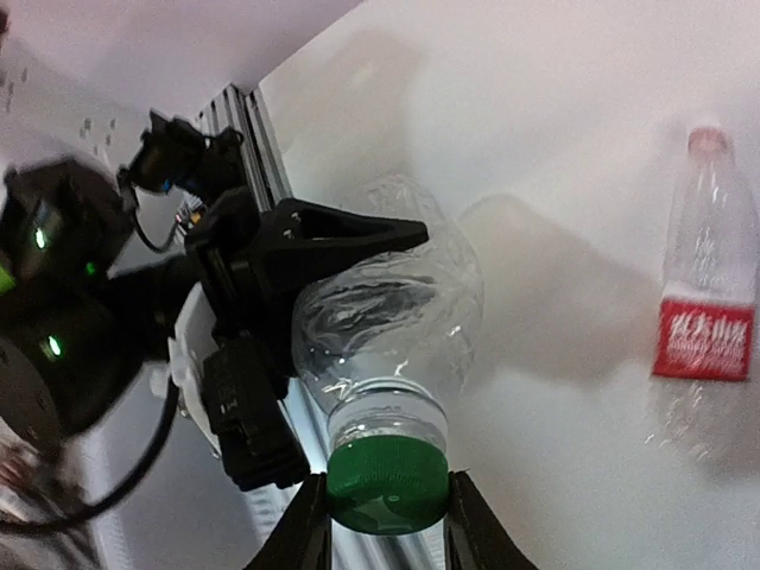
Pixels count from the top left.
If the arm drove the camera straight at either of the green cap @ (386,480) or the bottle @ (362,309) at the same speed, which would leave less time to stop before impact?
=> the green cap
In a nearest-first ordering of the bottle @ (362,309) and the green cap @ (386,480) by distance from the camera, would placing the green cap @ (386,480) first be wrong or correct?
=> correct
